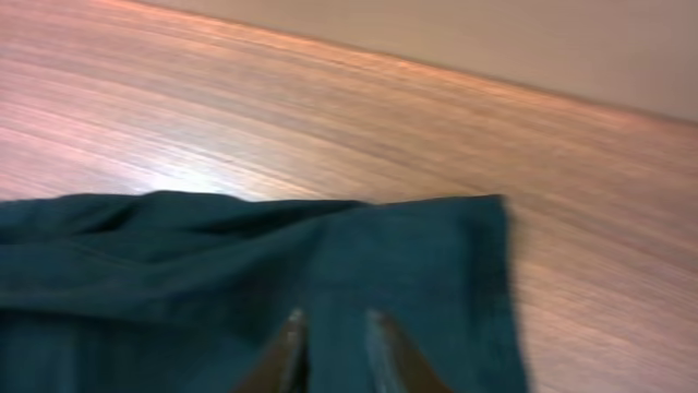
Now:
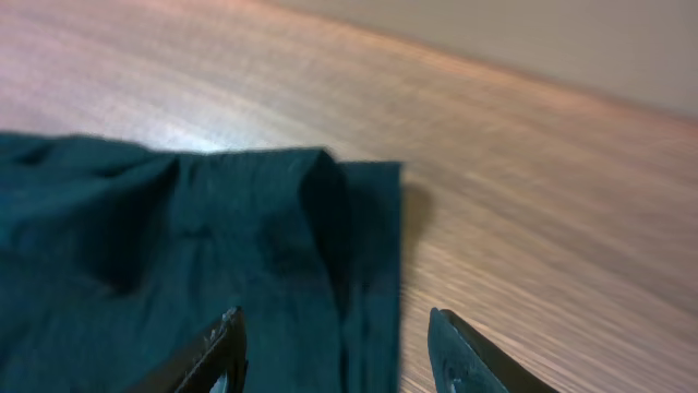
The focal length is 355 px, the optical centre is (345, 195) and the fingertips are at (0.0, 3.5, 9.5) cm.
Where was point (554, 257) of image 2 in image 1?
[639, 262]
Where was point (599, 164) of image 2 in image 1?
[658, 176]
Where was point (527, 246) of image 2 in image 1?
[613, 254]
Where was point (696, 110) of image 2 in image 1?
out of view
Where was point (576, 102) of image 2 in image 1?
[630, 121]
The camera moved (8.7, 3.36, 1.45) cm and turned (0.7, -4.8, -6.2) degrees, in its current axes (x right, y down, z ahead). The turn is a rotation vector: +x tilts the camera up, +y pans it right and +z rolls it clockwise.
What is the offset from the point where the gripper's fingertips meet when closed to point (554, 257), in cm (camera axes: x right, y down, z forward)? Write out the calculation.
Same point in image 1: (639, 262)
Lens distortion: small
Corrected for the turn = (639, 262) rotated by (-0.7, 4.8, 6.2) degrees = (684, 308)
Shift in x = 684 − 554 = 130 px
Pixels from centre = 684 − 345 = 339 px
Depth = (focal length × move right − pixels from centre × move ahead) ÷ shift = (355 × 8.7 − 339 × 1.45) ÷ 130 = (3088.5 − 491.55) ÷ 130 = 2596.95 ÷ 130 = 20.0 cm
Right of the camera = (x − centre x) × depth ÷ focal length = (554 − 345) × 20.0 ÷ 355 = 11.8 cm
Down from the camera = (y − centre y) × depth ÷ focal length = (257 − 195) × 20.0 ÷ 355 = 3.5 cm
From the fingertips = (right, down, depth) − fingertips = (11.8, 3.5, 20.0) − (0.0, 3.5, 9.5) = (11.8, 0.0, 10.5) cm
Between the fingers? no
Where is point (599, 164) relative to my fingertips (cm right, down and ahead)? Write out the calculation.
Same point in image 1: (658, 176)
Lens distortion: small
Corrected for the turn = (658, 176) rotated by (-0.7, 4.8, 6.2) degrees = (715, 217)
Shift in x = 715 − 599 = 116 px
Pixels from centre = 715 − 345 = 370 px
Depth = (focal length × move right − pixels from centre × move ahead) ÷ shift = (355 × 8.7 − 370 × 1.45) ÷ 116 = (3088.5 − 536.5) ÷ 116 = 2552 ÷ 116 = 22.0 cm
Right of the camera ≈ 15.9 cm
Down from the camera ≈ -1.9 cm
From the fingertips = (right, down, depth) − fingertips = (15.9, -1.9, 22.0) − (0.0, 3.5, 9.5) = (15.9, -5.4, 12.5) cm
Between the fingers? no
